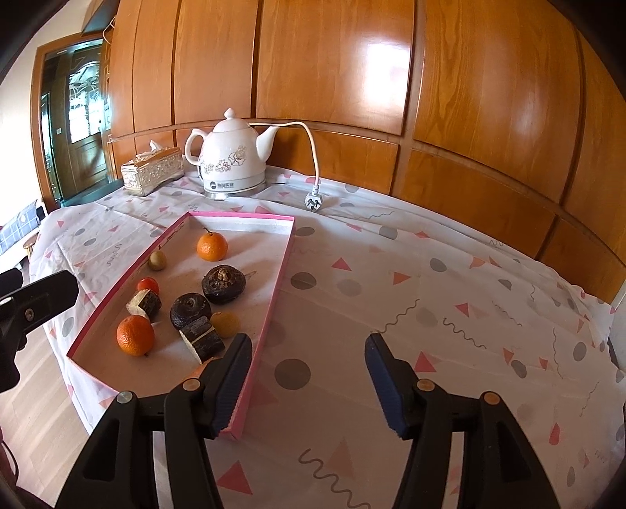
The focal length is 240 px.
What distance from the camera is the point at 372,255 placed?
13.47 inches

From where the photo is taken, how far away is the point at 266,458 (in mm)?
132

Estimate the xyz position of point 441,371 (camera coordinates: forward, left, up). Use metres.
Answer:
(0.199, -0.135, -0.099)

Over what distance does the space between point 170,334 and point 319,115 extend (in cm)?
49.6

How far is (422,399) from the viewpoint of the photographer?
67 millimetres

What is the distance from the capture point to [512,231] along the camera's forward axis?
1.199ft

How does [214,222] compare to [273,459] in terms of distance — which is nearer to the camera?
[273,459]

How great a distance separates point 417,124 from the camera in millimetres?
365

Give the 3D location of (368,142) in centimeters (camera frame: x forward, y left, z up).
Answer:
(43.4, -12.6, 26.8)

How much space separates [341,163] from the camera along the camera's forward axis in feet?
1.599

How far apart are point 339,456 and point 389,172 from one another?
0.486 metres

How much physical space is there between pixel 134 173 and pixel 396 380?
0.693 meters

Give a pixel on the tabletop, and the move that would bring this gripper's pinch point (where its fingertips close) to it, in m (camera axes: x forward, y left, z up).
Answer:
[450,313], offset (0.135, -0.180, -0.015)

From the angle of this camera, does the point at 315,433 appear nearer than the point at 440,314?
Yes

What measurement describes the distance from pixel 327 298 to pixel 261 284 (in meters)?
0.076

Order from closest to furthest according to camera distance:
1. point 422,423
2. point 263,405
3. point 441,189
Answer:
1. point 422,423
2. point 263,405
3. point 441,189

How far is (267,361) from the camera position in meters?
0.198

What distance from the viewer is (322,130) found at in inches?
18.22
